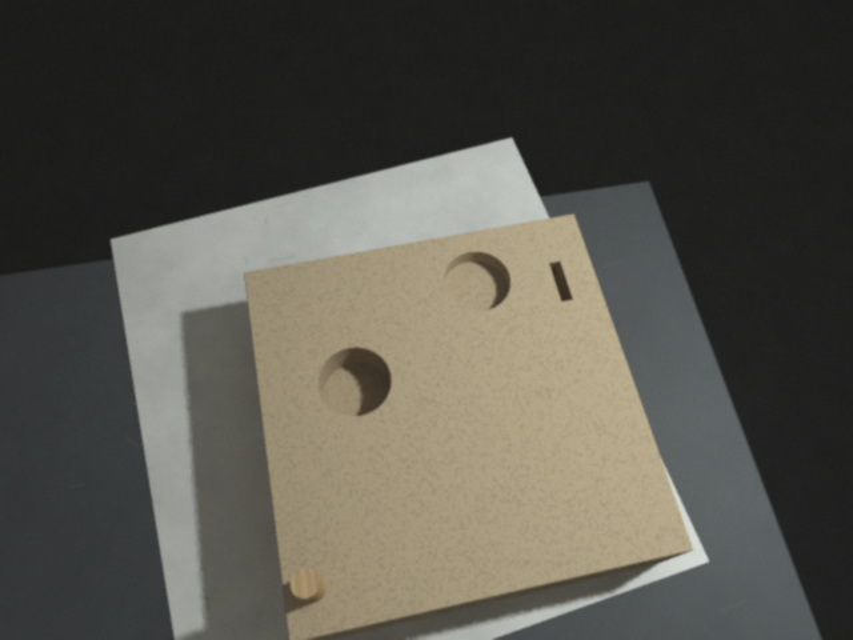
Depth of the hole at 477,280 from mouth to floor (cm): 1.2 cm
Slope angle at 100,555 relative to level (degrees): 0°
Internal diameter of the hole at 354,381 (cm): 4.2 cm
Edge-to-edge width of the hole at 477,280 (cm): 4.1 cm
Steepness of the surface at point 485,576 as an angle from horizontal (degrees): 0°
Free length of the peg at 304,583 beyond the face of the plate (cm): 2.9 cm
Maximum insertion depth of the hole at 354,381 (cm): 2.4 cm
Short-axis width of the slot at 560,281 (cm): 0.7 cm
